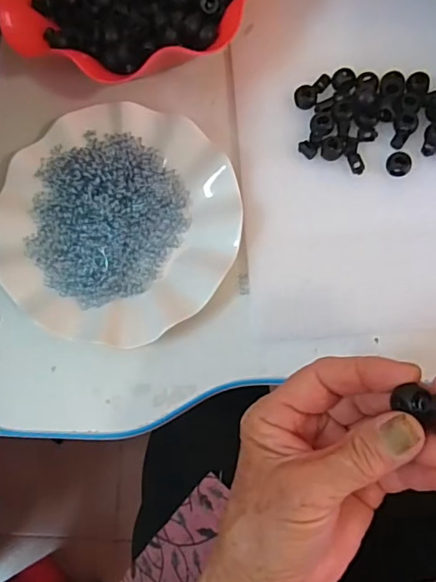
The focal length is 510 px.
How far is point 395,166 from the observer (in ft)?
1.25

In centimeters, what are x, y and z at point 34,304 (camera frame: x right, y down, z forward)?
(-13.1, 1.0, 36.2)

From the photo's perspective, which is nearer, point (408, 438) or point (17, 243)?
point (408, 438)

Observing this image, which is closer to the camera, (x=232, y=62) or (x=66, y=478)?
(x=232, y=62)

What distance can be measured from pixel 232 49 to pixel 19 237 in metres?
0.23

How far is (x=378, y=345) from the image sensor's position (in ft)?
1.19

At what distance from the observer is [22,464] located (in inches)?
38.77

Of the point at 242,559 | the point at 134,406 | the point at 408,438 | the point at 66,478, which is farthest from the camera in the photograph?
the point at 66,478

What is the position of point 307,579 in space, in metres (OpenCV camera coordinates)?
(0.041, 0.133, 0.233)

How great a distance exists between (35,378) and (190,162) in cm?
19.9

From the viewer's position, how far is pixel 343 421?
255mm

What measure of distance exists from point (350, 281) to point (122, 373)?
17.7cm

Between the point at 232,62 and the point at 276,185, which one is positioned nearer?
the point at 276,185

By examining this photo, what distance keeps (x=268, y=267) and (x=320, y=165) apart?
0.09 m

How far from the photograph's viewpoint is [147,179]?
38.8 centimetres

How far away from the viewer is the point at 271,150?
0.40 metres

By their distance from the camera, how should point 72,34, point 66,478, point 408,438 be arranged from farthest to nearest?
point 66,478 → point 72,34 → point 408,438

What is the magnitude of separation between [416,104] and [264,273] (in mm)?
173

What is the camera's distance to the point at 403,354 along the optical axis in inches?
14.27

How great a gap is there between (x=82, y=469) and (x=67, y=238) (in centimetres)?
73.6

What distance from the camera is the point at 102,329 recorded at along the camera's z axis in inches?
14.05

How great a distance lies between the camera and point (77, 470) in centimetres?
99.2

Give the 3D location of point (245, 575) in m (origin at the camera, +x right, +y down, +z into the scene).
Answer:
(0.013, 0.131, 0.231)
